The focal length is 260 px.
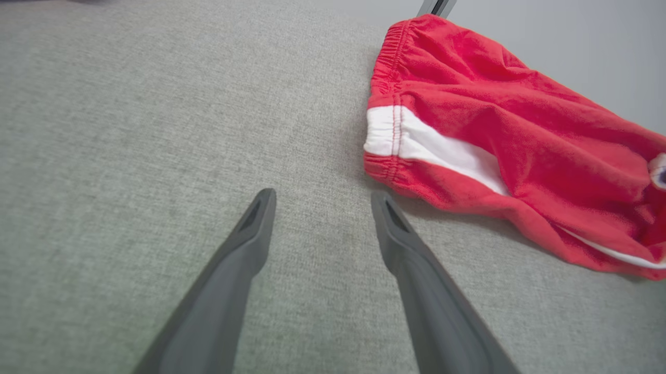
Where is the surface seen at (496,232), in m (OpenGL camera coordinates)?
(0.096, -0.031, -0.146)

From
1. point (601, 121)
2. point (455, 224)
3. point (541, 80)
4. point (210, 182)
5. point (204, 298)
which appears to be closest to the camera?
point (204, 298)

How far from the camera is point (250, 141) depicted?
133 millimetres

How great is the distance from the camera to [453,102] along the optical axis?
0.479 ft

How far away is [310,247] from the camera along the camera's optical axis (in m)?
0.112

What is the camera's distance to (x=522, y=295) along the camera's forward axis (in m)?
0.128

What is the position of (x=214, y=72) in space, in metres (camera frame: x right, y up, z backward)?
(-0.072, 0.066, -0.156)

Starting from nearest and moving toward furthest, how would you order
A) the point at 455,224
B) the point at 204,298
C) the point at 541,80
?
1. the point at 204,298
2. the point at 455,224
3. the point at 541,80

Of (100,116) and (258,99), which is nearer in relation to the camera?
(100,116)

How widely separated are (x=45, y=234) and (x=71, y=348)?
42mm

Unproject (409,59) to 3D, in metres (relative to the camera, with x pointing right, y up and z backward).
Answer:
(0.061, 0.093, -0.196)

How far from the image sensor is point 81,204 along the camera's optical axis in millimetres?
96

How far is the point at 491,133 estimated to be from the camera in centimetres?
14.6

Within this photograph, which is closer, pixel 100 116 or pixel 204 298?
pixel 204 298

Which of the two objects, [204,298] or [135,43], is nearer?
[204,298]

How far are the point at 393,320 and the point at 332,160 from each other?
8.3 cm

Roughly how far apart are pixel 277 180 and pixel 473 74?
0.207 m

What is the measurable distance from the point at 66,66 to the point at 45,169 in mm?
70

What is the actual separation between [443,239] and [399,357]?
0.201ft

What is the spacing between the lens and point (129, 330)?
8.1cm

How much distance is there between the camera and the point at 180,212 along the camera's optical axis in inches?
4.11

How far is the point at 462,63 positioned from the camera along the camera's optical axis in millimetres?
218

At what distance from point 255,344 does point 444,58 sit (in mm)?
239
